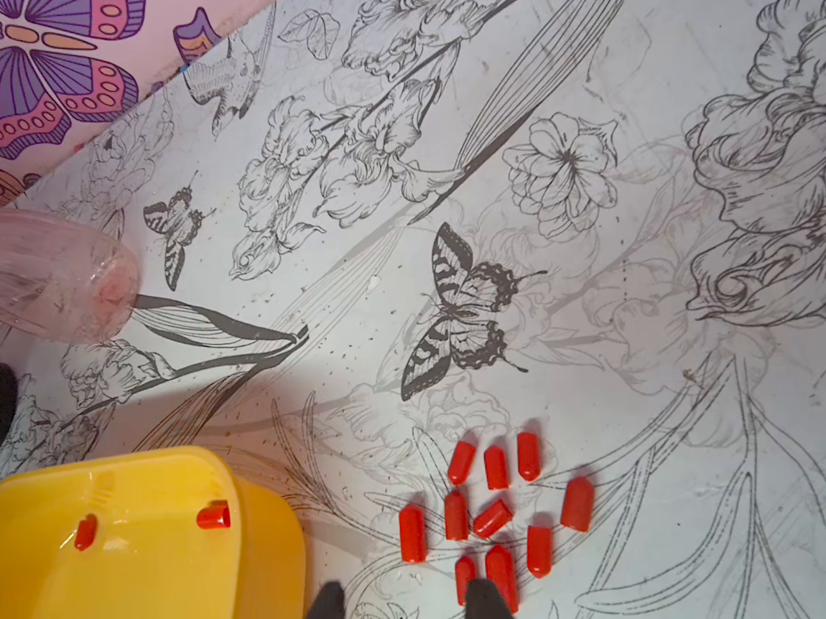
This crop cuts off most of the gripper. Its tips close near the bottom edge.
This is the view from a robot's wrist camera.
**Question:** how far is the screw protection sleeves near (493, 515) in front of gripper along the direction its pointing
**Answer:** About 9.3cm.

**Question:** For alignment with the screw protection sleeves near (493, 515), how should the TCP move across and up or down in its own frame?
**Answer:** 3.7cm to the right, 7.2cm down.

